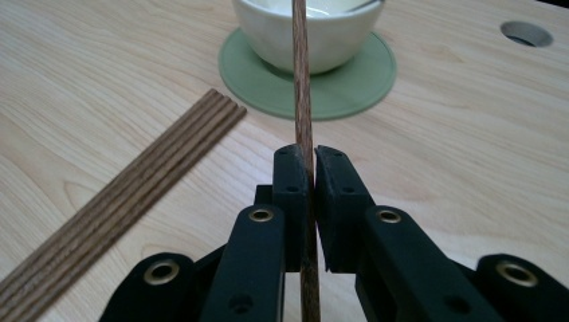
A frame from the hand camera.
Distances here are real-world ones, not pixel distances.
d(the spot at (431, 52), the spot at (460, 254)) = 7.8in
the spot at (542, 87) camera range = 9.9in
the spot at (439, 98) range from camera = 9.5in
